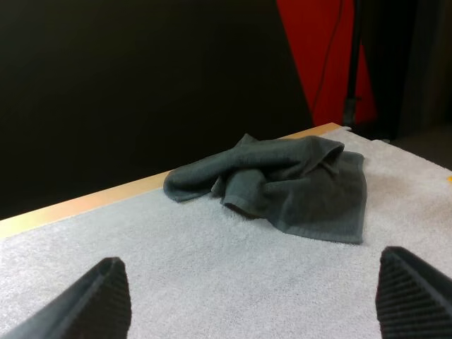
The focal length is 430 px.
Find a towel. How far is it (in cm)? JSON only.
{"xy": [282, 183], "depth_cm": 64.4}
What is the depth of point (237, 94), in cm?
115.4
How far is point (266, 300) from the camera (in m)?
0.510
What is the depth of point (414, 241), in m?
0.593
